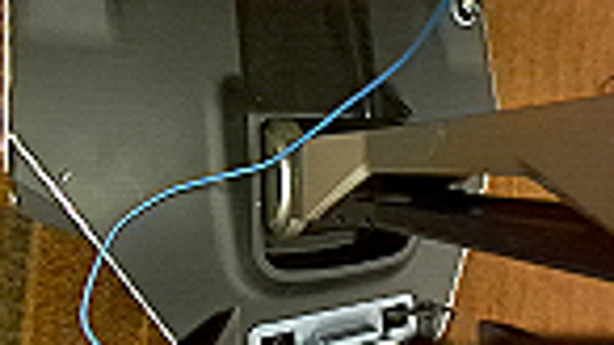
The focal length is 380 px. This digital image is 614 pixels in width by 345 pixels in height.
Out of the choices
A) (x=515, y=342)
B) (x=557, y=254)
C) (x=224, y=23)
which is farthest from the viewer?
(x=224, y=23)

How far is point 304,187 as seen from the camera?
1.172ft

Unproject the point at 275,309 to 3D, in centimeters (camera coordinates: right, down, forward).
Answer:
(-3.6, 15.5, 43.6)

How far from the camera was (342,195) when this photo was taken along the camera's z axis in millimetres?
310

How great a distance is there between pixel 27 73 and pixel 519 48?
1119 mm

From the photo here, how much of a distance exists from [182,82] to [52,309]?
575mm

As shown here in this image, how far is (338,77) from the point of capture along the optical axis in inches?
20.55

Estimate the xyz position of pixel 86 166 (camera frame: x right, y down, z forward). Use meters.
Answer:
(-0.221, -0.006, 0.374)

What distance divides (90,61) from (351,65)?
321 mm

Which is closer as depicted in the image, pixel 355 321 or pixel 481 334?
pixel 481 334

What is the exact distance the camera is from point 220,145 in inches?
16.46

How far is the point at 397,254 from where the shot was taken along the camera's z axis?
1.599ft

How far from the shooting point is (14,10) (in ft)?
1.153

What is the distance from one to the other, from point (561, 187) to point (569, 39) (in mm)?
1244

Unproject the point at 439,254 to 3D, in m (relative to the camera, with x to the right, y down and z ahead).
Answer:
(0.184, 0.114, 0.541)

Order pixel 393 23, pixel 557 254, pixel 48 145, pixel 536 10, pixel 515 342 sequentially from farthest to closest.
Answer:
pixel 536 10
pixel 393 23
pixel 48 145
pixel 557 254
pixel 515 342

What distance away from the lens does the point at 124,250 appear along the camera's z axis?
0.380 meters

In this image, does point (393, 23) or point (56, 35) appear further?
point (393, 23)

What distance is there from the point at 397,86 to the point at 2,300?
30.06 inches

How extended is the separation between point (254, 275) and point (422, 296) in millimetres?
248

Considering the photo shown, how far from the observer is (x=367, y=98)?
1.696 ft

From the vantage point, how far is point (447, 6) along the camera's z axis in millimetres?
578

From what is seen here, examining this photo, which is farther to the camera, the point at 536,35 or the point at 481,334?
the point at 536,35
